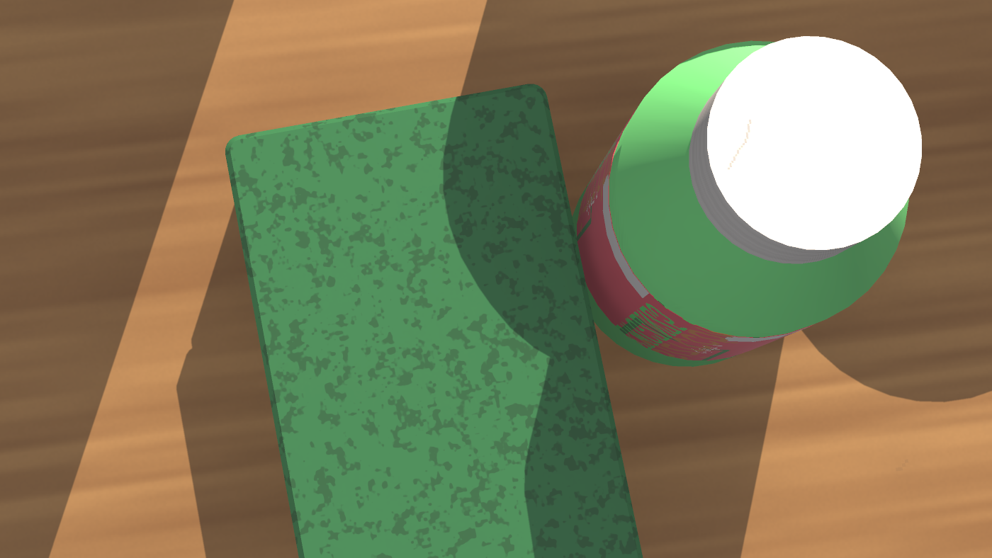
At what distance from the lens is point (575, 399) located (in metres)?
0.28

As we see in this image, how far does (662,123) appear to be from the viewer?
0.24 metres

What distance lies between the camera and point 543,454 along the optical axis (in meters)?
0.28

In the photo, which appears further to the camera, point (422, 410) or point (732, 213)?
point (422, 410)

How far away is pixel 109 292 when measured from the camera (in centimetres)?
30.8

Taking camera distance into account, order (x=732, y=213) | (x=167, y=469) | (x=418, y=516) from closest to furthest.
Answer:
(x=732, y=213)
(x=418, y=516)
(x=167, y=469)

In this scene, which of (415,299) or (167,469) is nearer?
(415,299)

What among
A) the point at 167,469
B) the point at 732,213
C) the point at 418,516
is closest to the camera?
the point at 732,213

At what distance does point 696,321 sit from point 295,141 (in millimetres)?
79

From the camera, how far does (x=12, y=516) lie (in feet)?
0.99

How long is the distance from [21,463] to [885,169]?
0.17 metres

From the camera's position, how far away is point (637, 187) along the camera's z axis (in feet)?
0.80

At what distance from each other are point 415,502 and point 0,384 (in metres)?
0.09

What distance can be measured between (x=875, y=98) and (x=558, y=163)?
2.96 inches

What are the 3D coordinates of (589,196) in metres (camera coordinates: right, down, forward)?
(0.017, -0.015, 0.287)

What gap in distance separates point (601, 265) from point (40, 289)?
109 mm

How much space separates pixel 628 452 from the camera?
1.020ft

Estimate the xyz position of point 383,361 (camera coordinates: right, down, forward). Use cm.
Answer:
(-1.9, 1.4, 27.8)

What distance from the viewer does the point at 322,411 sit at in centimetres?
27.6

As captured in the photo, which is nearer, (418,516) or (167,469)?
(418,516)

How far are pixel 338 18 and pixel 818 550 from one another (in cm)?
14.0

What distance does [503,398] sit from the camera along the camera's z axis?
278 mm

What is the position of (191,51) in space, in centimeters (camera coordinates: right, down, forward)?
(-6.0, -4.5, 31.6)
